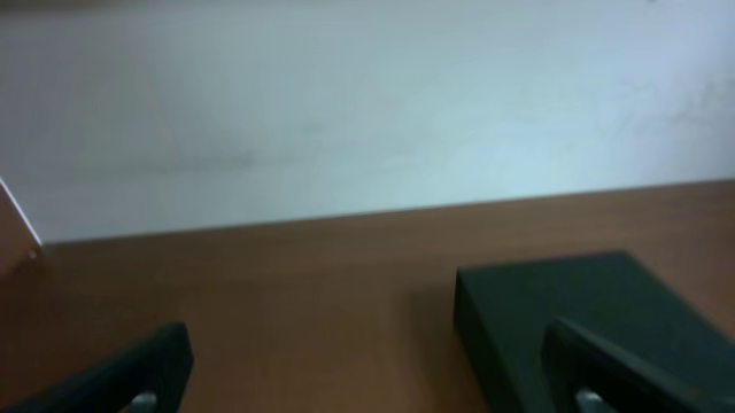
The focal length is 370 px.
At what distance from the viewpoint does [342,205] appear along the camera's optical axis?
2.255ft

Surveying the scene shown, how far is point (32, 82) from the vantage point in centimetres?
53.9

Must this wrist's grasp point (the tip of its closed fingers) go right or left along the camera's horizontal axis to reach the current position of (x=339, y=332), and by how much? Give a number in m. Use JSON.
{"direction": "left", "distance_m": 0.035}

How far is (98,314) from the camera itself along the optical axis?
1.662ft

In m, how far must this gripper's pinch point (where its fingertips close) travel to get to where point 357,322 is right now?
0.389

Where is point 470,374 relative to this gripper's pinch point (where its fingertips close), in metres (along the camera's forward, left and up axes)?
(0.302, -0.110, -0.146)

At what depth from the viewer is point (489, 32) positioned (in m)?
0.554

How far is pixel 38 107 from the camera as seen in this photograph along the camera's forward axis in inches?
21.93

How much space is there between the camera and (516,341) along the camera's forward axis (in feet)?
1.095

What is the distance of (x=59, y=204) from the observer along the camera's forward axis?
640 mm

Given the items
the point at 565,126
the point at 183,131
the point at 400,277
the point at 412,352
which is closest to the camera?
the point at 412,352

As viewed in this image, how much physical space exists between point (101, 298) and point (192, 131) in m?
0.281

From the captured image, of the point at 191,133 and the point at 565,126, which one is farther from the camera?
the point at 565,126

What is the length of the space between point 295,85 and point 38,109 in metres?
0.390

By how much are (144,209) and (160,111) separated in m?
0.189

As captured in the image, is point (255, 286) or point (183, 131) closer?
point (255, 286)

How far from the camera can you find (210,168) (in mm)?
628

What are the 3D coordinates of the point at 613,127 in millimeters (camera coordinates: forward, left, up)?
(650, -431, 139)

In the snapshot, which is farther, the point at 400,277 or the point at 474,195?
the point at 474,195

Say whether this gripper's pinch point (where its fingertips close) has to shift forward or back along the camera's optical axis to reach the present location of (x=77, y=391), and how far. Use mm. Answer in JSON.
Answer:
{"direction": "back", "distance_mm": 35}

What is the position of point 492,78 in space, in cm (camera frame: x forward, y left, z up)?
(58.9, -19.6, 20.4)

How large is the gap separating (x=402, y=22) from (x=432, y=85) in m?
0.104

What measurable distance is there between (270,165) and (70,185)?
0.339 metres

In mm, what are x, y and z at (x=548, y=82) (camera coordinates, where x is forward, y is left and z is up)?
(599, -290, 202)

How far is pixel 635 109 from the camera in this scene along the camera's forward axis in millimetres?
636

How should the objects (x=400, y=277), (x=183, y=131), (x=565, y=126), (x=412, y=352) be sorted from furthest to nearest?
(x=565, y=126)
(x=183, y=131)
(x=400, y=277)
(x=412, y=352)

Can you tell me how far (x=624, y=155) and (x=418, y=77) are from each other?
419mm
